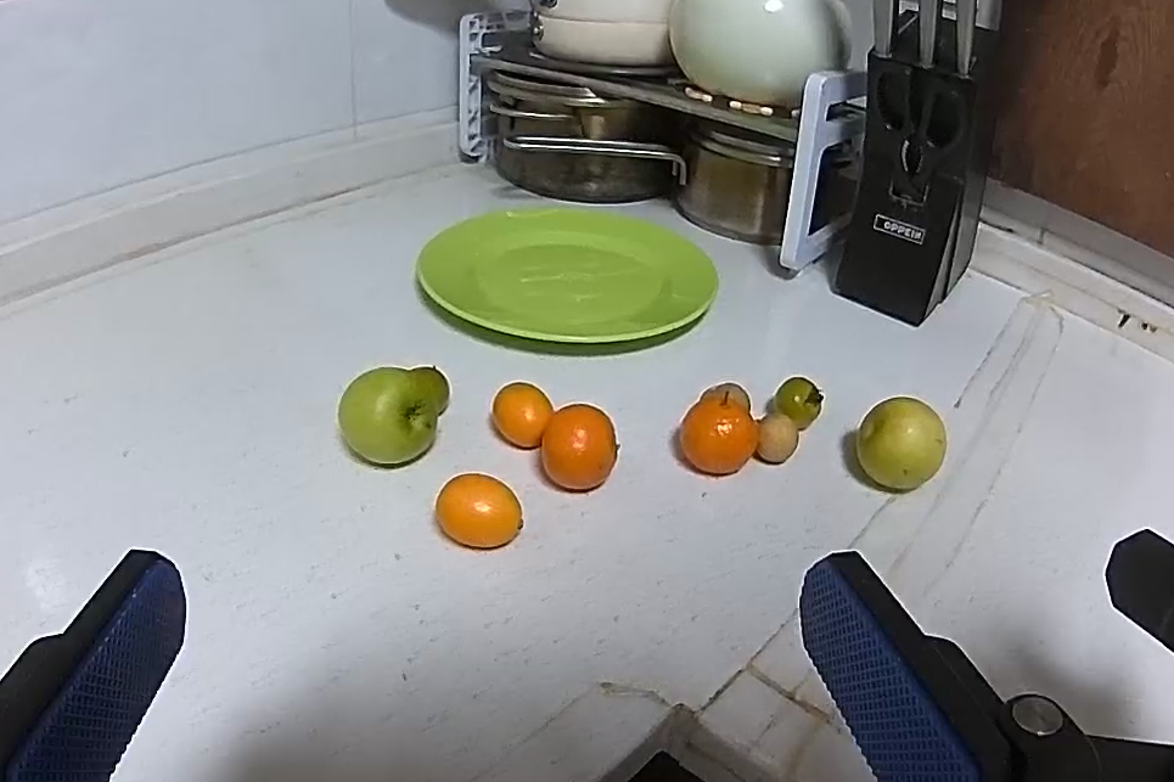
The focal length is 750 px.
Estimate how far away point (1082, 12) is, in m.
0.436
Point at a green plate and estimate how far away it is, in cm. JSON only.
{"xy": [585, 279], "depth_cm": 56.4}
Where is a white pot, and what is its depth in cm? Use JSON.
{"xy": [760, 21], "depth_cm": 51.2}
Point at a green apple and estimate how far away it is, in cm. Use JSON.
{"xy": [389, 416], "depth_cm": 36.1}
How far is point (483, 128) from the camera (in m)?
0.800
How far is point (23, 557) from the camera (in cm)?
30.9
